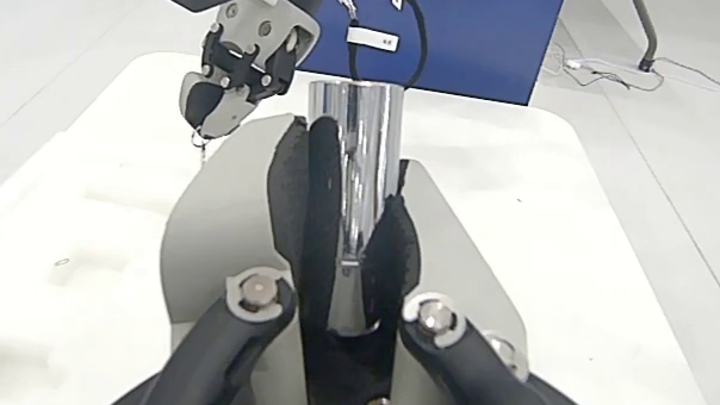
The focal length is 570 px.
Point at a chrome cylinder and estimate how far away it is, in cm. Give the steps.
Pixel: (367, 112)
Edges: (346, 335), (356, 83)
Size in the image = √((356 − 346)² + (335 − 83)²) = 252 px
Actual size ≈ 5.2 cm
Distance from the camera = focal length × actual size ÷ size in the image = 570 × 5.2 ÷ 252 = 11.8 cm
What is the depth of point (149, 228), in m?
0.457
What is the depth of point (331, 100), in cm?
12.2
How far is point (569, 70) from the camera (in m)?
2.534
